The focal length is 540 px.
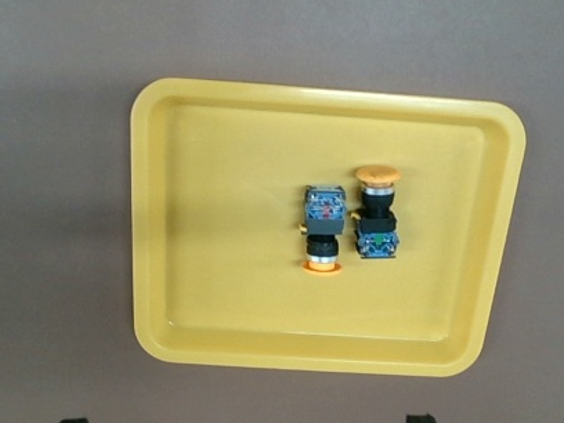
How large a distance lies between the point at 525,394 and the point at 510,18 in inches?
14.82

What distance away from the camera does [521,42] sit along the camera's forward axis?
18.00 inches

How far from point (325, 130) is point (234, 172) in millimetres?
90

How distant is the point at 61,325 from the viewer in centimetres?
52.9

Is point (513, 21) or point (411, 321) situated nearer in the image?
point (513, 21)

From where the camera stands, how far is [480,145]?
1.590ft

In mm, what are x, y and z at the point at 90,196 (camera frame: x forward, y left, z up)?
(494, 177, 13)

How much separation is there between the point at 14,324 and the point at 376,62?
428 millimetres

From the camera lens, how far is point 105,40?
17.96 inches

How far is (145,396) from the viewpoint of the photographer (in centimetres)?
55.2

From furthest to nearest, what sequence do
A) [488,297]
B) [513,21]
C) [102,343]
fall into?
1. [102,343]
2. [488,297]
3. [513,21]

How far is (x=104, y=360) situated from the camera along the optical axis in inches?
21.28

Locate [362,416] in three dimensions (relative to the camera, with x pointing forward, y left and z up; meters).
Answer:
(0.561, -0.086, -0.219)

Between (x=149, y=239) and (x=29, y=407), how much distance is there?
0.246m

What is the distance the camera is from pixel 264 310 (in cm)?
52.9

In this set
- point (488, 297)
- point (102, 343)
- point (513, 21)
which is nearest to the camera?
point (513, 21)

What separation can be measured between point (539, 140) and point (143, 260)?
0.374 m

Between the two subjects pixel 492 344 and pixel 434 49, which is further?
pixel 492 344

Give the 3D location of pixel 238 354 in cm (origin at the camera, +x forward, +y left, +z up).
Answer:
(51.3, 4.2, -13.8)

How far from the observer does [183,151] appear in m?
0.483

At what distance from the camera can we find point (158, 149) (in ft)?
1.546

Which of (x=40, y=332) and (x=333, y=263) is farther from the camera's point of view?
(x=40, y=332)

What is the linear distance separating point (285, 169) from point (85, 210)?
7.48 inches
